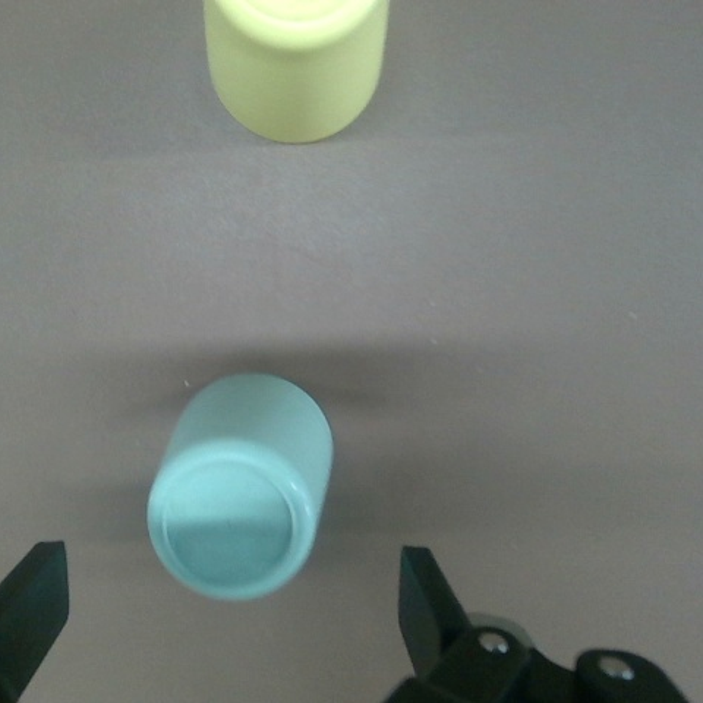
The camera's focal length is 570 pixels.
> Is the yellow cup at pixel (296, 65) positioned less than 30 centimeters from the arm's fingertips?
Yep.
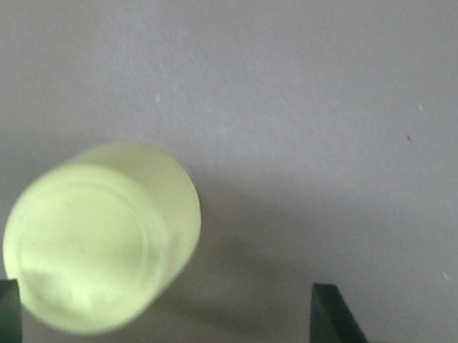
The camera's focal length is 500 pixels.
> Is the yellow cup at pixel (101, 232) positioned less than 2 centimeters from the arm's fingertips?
Nope.
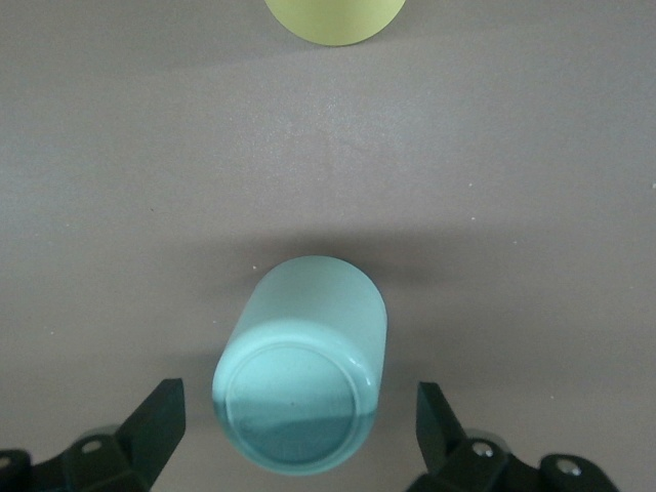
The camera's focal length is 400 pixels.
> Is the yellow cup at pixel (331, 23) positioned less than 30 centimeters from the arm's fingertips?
Yep.
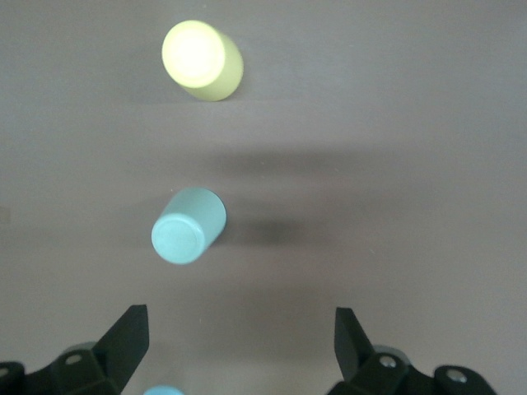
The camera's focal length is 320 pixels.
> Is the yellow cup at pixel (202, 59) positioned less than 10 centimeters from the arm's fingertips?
Nope.
